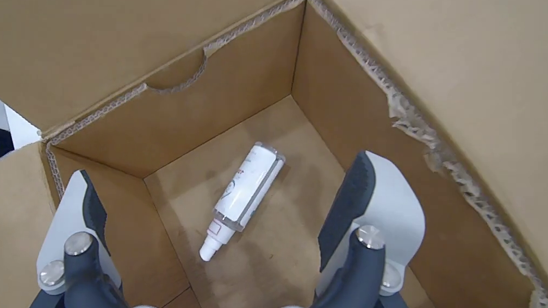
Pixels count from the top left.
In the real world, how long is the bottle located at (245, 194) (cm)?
13.5
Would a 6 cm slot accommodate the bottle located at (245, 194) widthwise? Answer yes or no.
Yes
